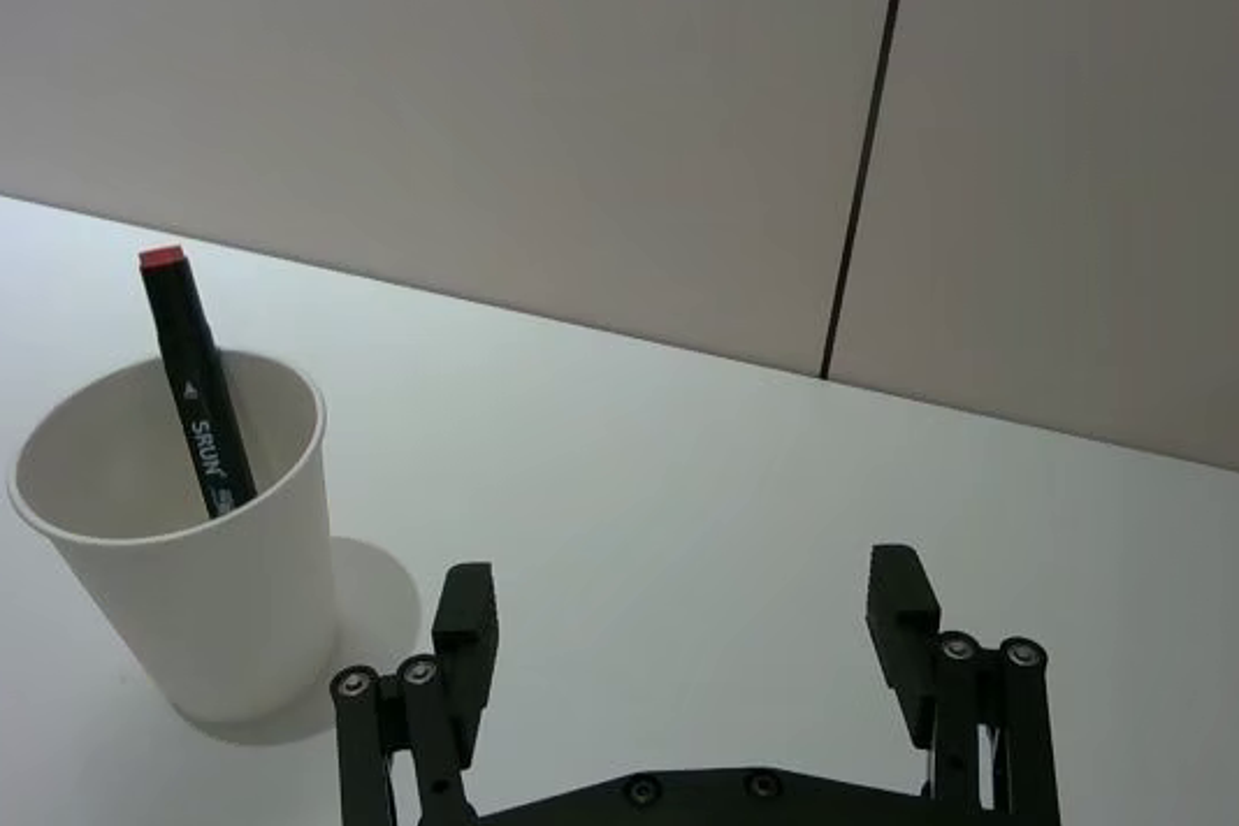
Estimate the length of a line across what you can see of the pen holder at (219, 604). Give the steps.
Actual size ≈ 12.7 cm
Edge pixels: (108, 377), (330, 653)
Size in pixels = sqrt((330 - 108)^2 + (653 - 377)^2) = 354 px
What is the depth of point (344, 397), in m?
0.478
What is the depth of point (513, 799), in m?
0.314
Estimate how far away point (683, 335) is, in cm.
51.7
